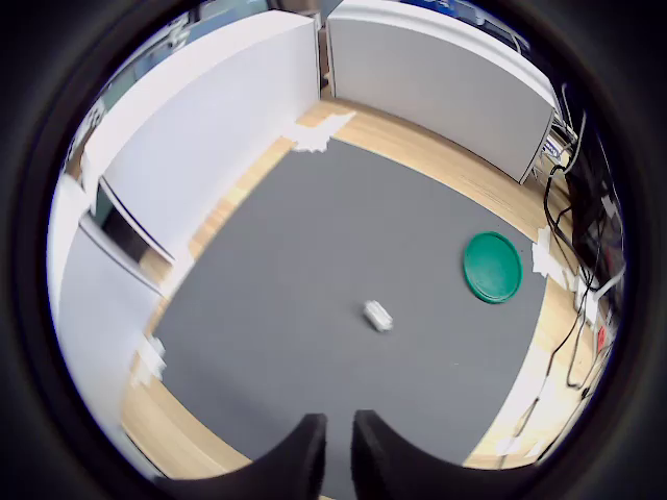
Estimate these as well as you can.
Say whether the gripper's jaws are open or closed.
open
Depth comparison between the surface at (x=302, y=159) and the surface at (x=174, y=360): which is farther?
the surface at (x=302, y=159)
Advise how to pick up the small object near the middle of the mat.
Line the jaws up across its narrow sides and close them gently.
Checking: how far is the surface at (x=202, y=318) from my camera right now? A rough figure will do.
about 28 cm
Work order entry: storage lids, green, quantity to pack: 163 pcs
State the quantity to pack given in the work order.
163 pcs
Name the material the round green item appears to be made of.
plastic
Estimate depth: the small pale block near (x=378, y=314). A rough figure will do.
about 25 cm
